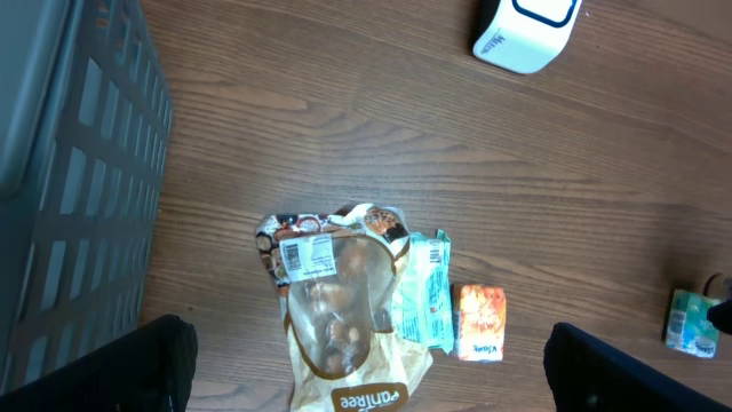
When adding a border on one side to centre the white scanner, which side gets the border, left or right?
right

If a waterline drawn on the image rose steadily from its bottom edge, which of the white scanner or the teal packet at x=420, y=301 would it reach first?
the teal packet

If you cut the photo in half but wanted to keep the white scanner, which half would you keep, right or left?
right

